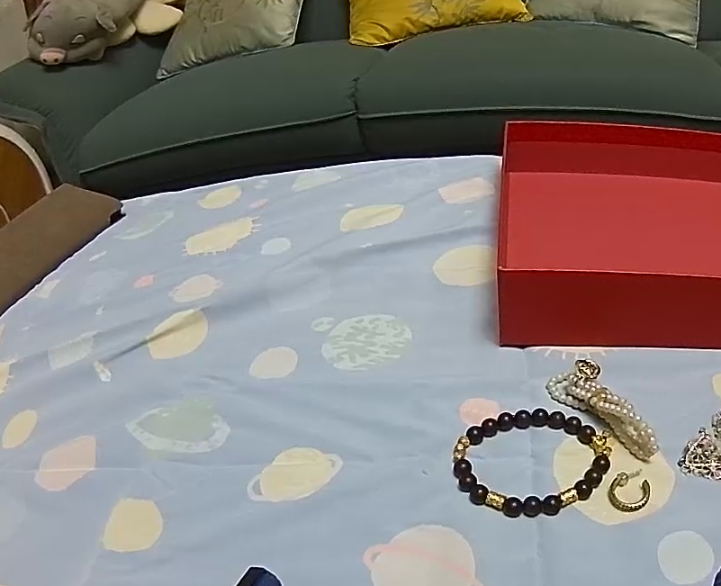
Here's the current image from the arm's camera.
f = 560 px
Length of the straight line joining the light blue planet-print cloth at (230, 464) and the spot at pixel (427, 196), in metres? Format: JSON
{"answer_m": 0.279}
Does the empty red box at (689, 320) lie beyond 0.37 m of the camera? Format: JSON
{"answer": false}
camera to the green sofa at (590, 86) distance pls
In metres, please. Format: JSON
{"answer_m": 0.887}
